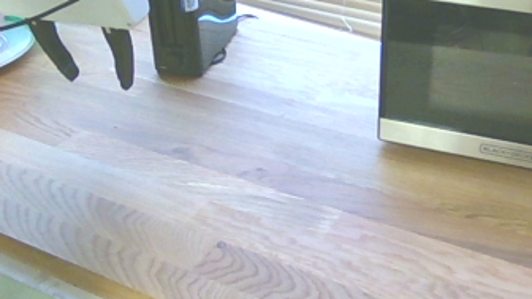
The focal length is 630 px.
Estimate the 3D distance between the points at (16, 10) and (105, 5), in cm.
13.7
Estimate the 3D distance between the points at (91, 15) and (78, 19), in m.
0.02
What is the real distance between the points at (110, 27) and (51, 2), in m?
0.07
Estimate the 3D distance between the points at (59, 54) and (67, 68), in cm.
2.3
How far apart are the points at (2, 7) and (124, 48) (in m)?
0.15
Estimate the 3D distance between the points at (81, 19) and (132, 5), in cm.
7.3
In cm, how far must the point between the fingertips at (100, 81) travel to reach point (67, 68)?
4.4
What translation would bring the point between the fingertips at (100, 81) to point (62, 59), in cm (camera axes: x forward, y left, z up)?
-1.2, 4.2, 2.7
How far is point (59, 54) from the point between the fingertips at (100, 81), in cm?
5.7
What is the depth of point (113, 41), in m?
0.72
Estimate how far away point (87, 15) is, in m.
0.69
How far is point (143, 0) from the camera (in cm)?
69.0
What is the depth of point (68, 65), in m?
0.79
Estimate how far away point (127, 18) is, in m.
0.67
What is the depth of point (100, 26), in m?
0.71
